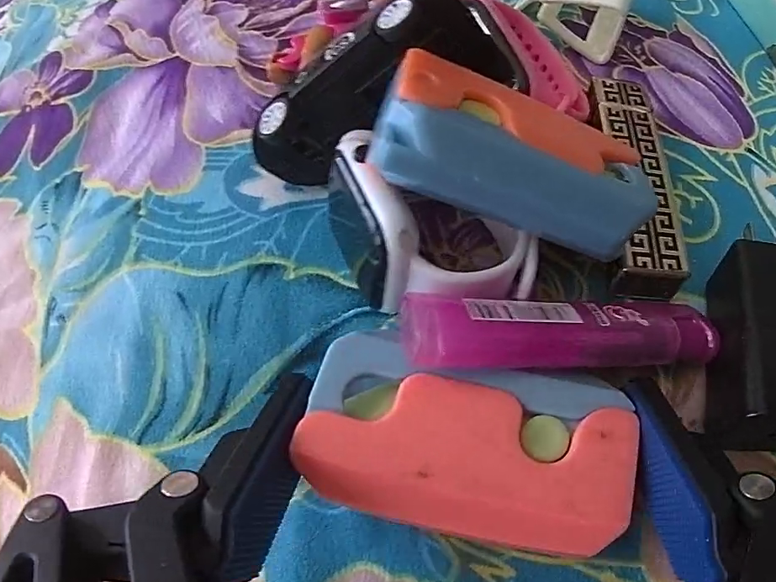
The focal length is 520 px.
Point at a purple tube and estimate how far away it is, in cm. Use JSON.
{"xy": [446, 331], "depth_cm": 9.9}
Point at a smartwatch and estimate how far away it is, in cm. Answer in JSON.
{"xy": [376, 229], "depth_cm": 11.2}
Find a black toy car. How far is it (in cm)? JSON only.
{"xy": [334, 99], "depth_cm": 13.2}
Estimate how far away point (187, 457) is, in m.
0.107
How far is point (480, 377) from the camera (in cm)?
10.4
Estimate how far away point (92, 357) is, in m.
0.118
